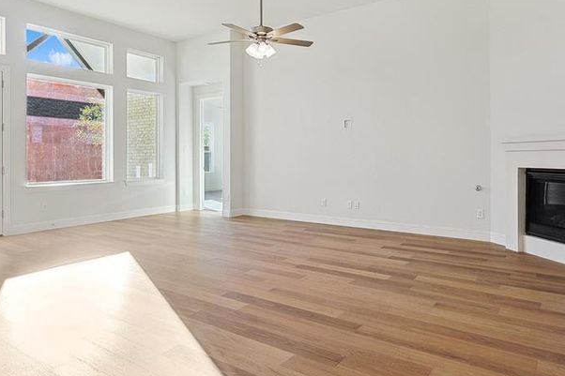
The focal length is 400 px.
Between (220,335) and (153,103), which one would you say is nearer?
(220,335)

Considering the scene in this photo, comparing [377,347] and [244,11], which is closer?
[377,347]

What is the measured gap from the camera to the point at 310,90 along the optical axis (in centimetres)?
682

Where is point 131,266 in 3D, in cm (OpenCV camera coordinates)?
(-155, 80, 414)

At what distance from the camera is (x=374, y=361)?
2325 mm

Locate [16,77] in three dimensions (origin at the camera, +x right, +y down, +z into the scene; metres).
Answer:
(-3.92, -1.63, 5.64)

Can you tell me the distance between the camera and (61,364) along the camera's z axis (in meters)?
2.23

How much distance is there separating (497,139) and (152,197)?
6.00 m

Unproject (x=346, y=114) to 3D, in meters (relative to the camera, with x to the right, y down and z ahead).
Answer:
(1.03, -1.20, 6.46)

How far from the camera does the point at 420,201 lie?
5910mm

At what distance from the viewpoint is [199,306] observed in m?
3.10

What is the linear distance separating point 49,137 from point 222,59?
330 centimetres

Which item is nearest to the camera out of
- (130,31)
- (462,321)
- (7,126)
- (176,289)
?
(462,321)

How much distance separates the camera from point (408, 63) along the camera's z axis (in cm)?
583

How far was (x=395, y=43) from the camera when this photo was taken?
5.91 metres

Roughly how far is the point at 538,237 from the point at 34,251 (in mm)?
5885

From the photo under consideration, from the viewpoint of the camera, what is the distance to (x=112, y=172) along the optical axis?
7.11 m

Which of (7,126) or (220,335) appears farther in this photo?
(7,126)

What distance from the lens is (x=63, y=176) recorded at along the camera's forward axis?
6468 millimetres

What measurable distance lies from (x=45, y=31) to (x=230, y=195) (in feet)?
13.4

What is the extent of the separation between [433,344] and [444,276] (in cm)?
153

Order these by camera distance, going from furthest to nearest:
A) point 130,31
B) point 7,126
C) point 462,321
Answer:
point 130,31 > point 7,126 > point 462,321

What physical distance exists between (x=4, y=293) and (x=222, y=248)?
2330 mm
